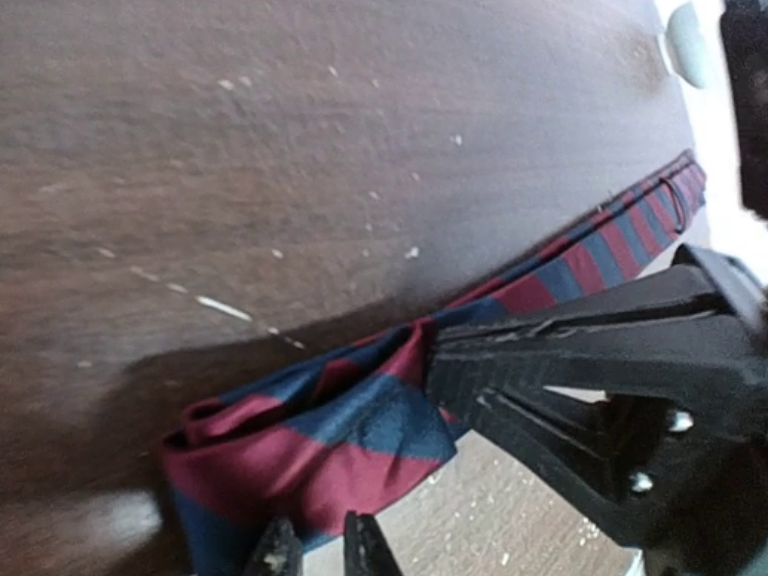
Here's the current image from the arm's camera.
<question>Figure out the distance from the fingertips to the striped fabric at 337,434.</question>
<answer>2.1 cm</answer>
